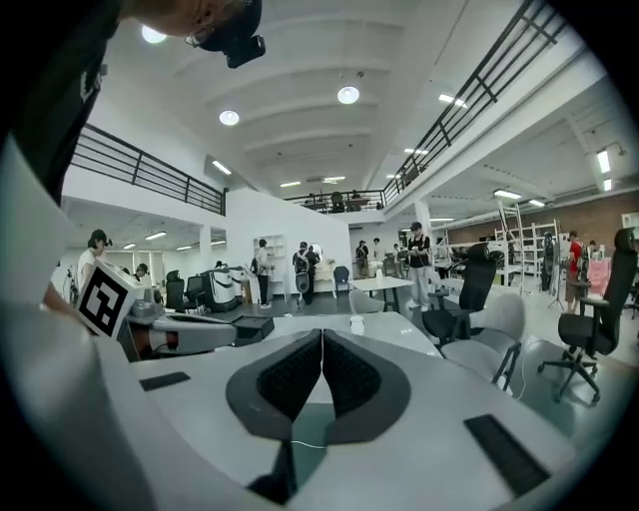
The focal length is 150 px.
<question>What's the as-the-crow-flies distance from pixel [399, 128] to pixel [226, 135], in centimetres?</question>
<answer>643.4</answer>
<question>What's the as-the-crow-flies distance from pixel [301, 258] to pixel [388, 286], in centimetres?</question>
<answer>229.6</answer>
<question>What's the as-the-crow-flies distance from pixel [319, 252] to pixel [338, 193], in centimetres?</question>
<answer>318.5</answer>
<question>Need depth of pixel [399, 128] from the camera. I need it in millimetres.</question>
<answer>3879</answer>
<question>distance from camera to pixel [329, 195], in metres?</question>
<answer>6.201</answer>
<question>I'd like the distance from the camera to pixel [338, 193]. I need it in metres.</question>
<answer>6.125</answer>
